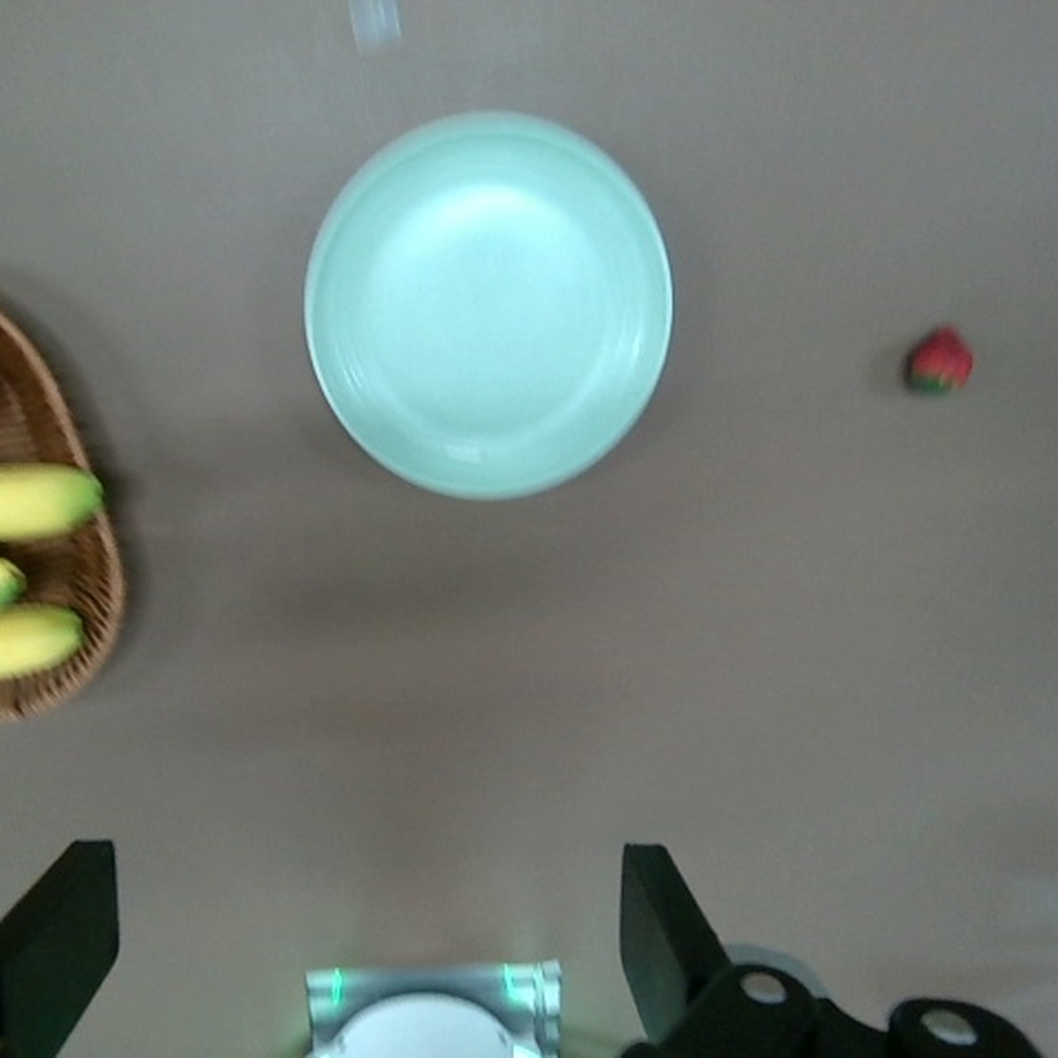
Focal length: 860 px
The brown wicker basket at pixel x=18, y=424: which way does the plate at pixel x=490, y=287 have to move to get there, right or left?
left

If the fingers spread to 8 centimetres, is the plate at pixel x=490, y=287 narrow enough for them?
no

